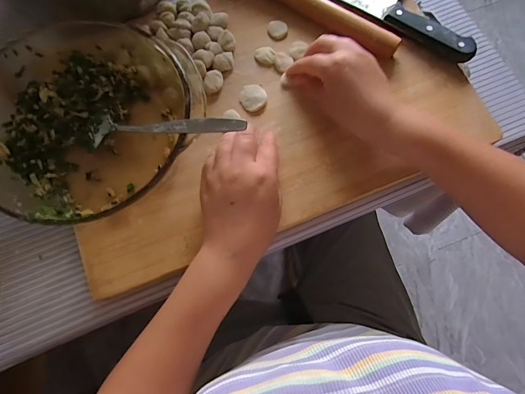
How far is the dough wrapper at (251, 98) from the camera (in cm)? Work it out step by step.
Edge pixels: (253, 84), (253, 113)
True size: about 3.3 cm
Size in the image = 113 - 84 = 29 px
Focal length: about 340 px
Distance = focal length * true size / size in the image = 340 * 3.3 / 29 = 38.7 cm
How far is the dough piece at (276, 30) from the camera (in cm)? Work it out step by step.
Edge pixels: (266, 30), (288, 30)
True size: about 2.6 cm
Size in the image = 288 - 266 = 22 px
Distance = focal length * true size / size in the image = 340 * 2.6 / 22 = 40.2 cm
